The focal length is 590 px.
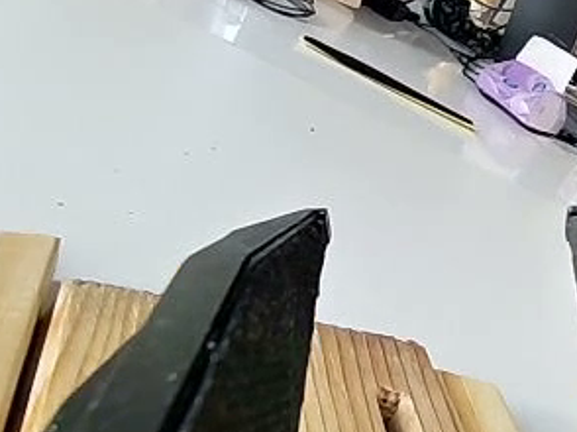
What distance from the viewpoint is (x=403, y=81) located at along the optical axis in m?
0.702

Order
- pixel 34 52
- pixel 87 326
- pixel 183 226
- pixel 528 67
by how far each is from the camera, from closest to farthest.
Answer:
pixel 87 326 < pixel 183 226 < pixel 34 52 < pixel 528 67

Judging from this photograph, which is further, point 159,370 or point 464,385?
point 464,385

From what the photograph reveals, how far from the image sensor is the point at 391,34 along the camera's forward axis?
0.904m

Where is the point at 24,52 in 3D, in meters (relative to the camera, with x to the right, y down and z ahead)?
(-0.139, -0.090, 0.366)

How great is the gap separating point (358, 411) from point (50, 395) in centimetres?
9.0

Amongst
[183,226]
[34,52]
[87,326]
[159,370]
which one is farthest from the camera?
[34,52]

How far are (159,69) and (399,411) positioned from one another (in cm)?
29.5

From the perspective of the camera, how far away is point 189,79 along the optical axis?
1.406 ft

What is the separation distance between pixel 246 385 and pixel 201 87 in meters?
0.374

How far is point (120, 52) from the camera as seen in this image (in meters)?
0.419

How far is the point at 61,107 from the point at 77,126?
0.017m

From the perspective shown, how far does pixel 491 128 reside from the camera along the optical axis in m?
0.710

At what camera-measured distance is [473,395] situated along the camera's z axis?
0.233 m

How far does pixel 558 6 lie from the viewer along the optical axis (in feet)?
2.806

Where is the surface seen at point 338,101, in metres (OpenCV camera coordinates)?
(0.044, -0.103, 0.535)

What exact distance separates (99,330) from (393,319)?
0.475ft

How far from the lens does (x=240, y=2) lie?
0.649m

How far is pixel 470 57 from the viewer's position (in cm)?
105.7

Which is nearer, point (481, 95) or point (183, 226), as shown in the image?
point (183, 226)

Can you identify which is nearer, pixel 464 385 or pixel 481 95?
pixel 464 385

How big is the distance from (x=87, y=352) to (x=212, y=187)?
149mm

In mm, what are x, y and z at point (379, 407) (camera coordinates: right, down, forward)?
(33, 69, 215)
